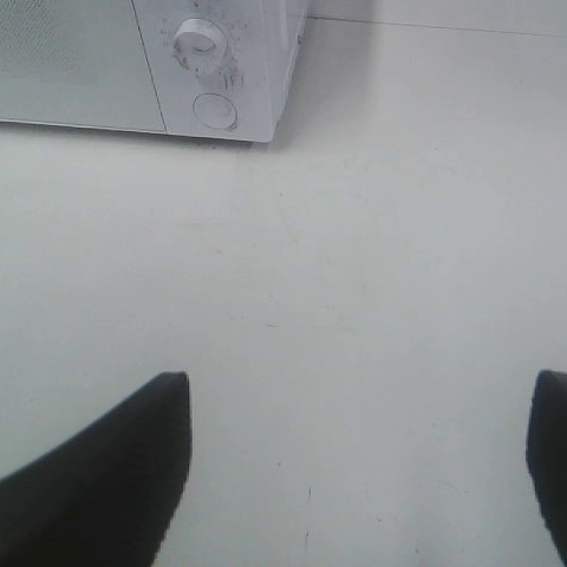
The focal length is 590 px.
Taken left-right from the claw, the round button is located 11 cm to the left.
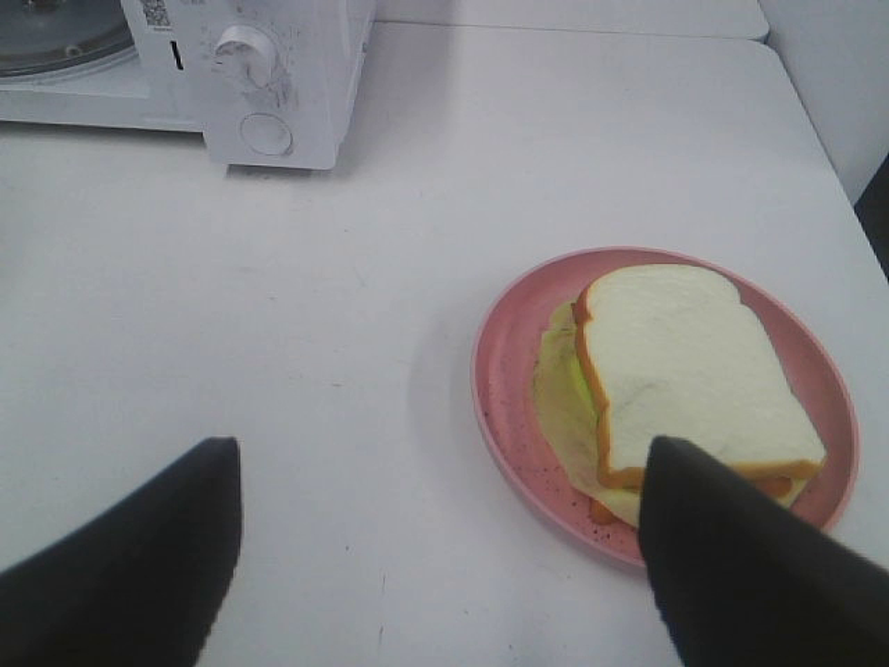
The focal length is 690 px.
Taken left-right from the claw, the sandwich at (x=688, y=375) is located 13 cm to the right.
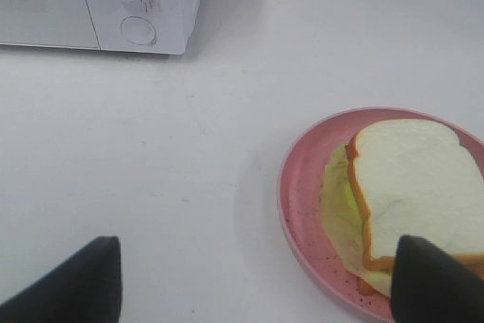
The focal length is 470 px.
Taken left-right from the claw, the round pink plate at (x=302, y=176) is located 5 cm to the right.
